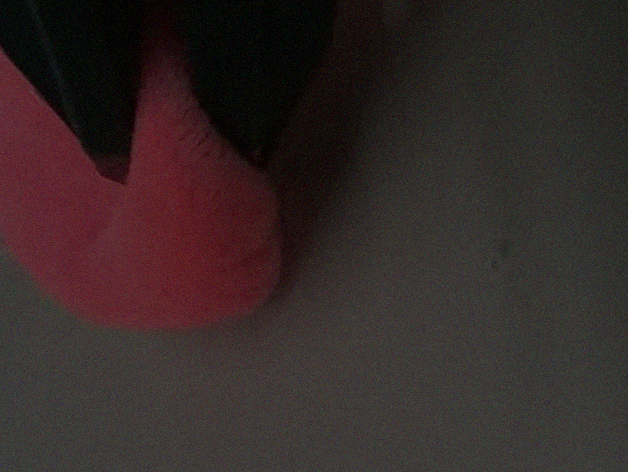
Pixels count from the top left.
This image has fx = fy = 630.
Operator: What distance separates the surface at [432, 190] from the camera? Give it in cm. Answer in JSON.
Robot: {"answer_cm": 7.8}
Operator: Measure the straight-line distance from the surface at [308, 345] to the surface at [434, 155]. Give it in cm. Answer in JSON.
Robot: {"answer_cm": 3.3}
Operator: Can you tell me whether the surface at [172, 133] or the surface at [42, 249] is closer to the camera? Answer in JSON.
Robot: {"answer": "surface at [172, 133]"}
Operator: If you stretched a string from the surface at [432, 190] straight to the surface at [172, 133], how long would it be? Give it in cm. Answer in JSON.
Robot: {"answer_cm": 3.2}
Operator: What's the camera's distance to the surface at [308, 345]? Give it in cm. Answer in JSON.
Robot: {"answer_cm": 9.3}
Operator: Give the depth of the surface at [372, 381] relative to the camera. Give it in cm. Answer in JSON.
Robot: {"answer_cm": 8.3}
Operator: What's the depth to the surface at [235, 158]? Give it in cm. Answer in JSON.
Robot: {"answer_cm": 7.4}
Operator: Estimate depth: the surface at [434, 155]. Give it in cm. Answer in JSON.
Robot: {"answer_cm": 7.8}
